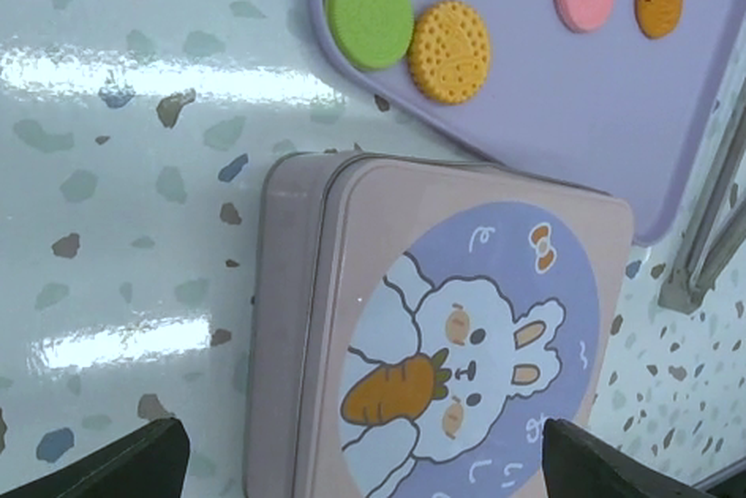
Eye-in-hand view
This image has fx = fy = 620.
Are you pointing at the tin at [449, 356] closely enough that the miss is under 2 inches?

no

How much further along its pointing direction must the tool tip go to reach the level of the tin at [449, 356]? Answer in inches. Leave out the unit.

3.7

